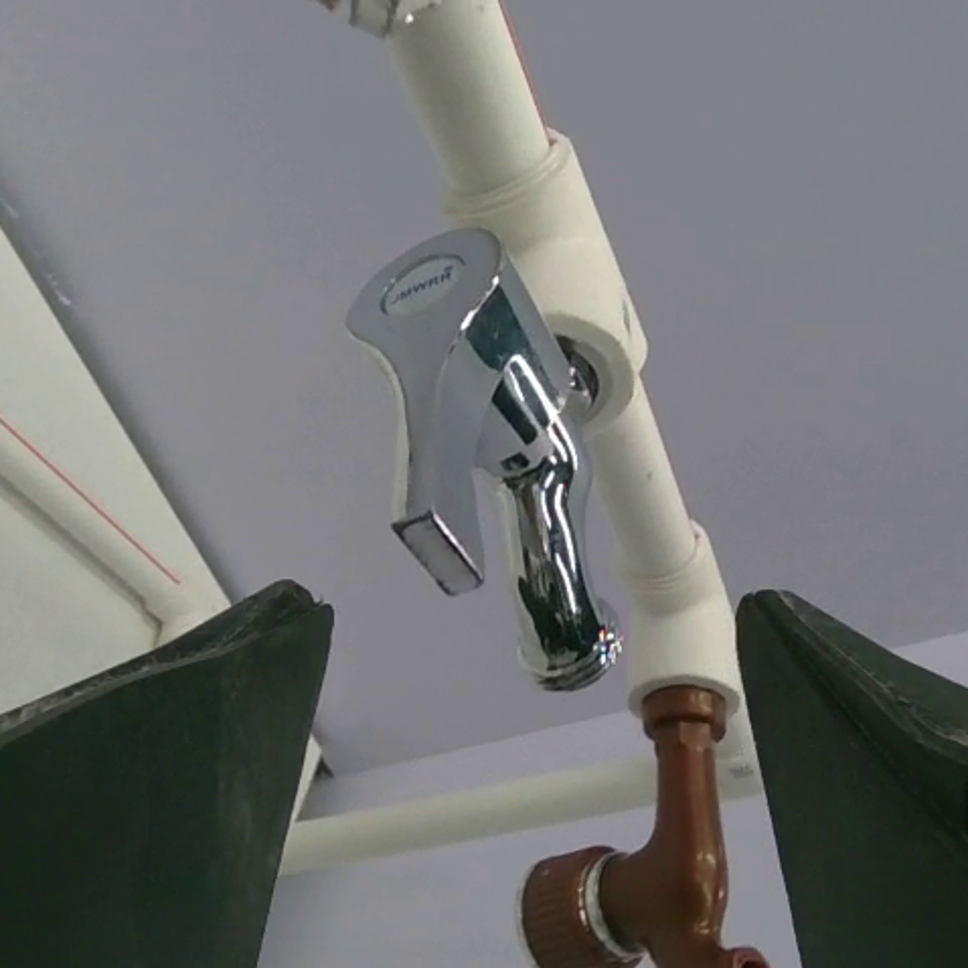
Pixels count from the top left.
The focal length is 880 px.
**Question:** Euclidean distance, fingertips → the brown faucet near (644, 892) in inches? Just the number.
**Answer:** 5.8

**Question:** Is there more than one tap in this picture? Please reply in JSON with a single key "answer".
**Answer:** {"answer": "yes"}

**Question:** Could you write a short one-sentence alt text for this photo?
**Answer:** Two dark gripper jaws frame a shiny chrome tap and a brown tap attached to white pipes.

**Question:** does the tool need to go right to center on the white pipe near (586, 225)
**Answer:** yep

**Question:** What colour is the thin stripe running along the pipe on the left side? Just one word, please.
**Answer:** Red

